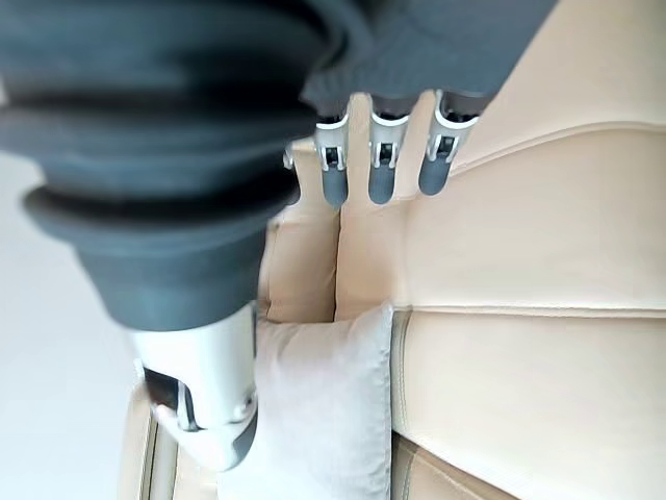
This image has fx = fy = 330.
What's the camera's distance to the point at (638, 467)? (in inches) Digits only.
11.3

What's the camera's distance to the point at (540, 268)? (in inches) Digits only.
14.3

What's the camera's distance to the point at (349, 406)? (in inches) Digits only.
20.8

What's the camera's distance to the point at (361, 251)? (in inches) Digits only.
26.6

